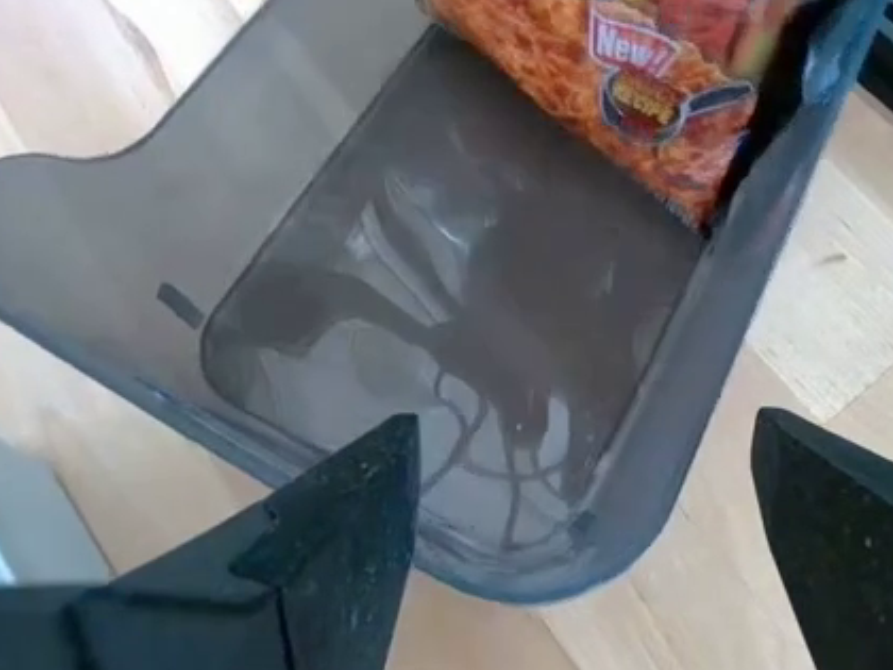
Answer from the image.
Input: Distance between end-effector fingertips and the grey bin at (723,356)?
Output: Approximately 100 millimeters.
